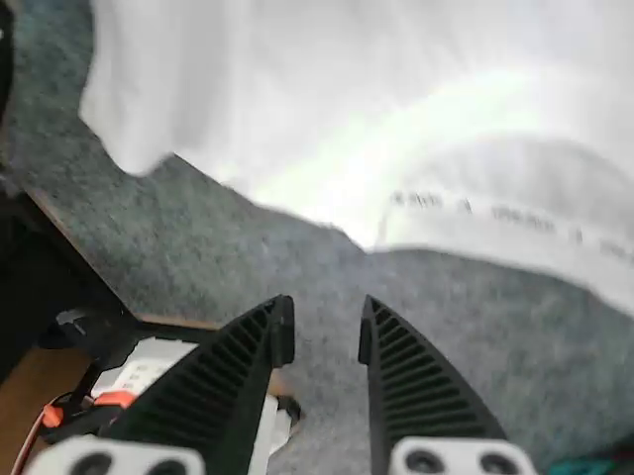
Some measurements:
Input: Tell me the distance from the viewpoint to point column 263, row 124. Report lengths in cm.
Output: 17.4
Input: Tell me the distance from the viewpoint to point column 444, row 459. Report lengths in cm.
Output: 7.2
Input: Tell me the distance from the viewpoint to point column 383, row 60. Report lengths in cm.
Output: 15.9
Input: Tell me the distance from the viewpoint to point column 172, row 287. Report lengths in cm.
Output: 22.2
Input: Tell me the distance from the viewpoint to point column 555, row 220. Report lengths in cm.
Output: 18.9
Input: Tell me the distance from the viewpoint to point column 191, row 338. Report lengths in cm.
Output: 23.5
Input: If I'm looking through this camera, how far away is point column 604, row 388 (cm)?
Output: 24.2
